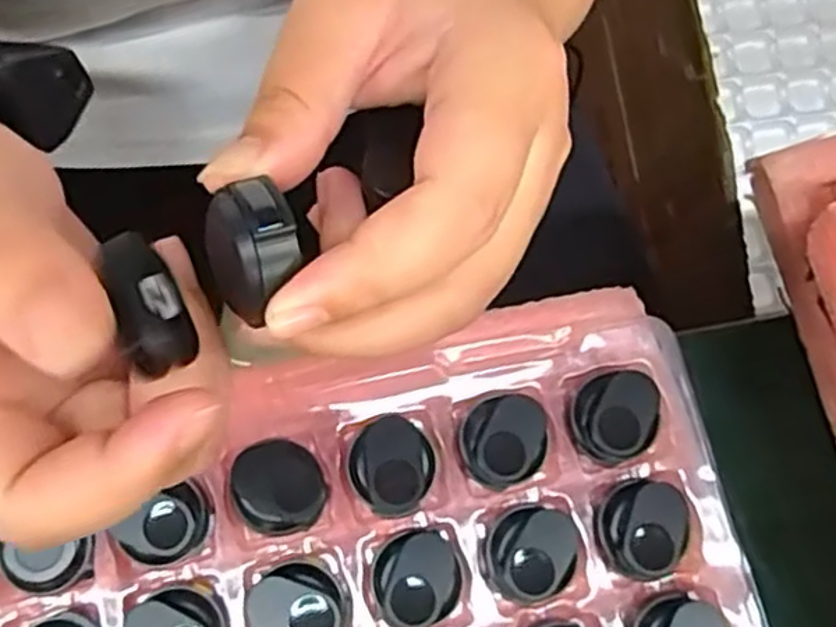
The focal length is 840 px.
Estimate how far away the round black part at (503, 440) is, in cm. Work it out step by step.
Edges: (503, 394), (503, 488)
Physical size: about 3.0 cm
Size in pixels = 488 - 394 = 94 px
Depth = focal length * physical size / size in pixels = 840 * 3.0 / 94 = 26.8 cm
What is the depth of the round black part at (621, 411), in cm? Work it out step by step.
Edges: (614, 370), (614, 464)
Physical size: about 3.0 cm
Size in pixels = 464 - 370 = 94 px
Depth = focal length * physical size / size in pixels = 840 * 3.0 / 94 = 26.8 cm
